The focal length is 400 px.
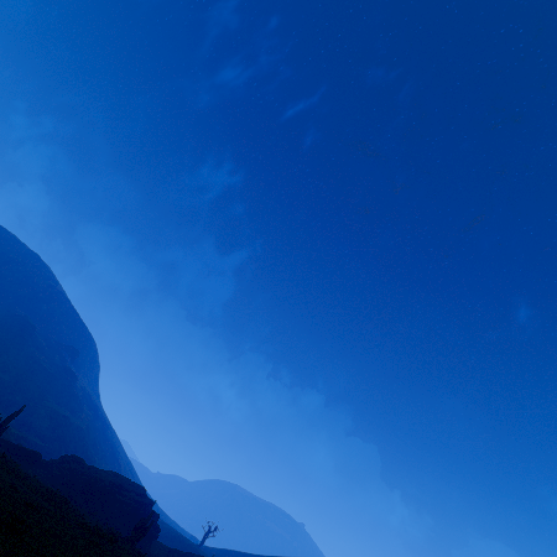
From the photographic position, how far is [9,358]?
7484 cm

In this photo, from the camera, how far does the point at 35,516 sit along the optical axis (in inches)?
426

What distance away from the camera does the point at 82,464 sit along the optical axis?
142 feet

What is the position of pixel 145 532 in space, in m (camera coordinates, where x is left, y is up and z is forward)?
(10.13, -19.50, 27.94)

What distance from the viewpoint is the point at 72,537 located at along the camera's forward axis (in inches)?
454

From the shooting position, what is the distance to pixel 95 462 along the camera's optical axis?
2951 inches

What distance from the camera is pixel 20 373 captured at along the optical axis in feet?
243

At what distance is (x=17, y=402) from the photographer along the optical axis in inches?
2684

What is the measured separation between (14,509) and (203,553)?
244 feet

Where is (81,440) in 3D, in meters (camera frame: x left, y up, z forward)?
(39.12, -32.28, 74.18)

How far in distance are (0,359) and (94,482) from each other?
159 feet

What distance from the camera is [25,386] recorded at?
239ft

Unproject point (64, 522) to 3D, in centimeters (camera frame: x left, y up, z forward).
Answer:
(803, -924, 1372)

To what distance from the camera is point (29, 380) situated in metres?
74.7
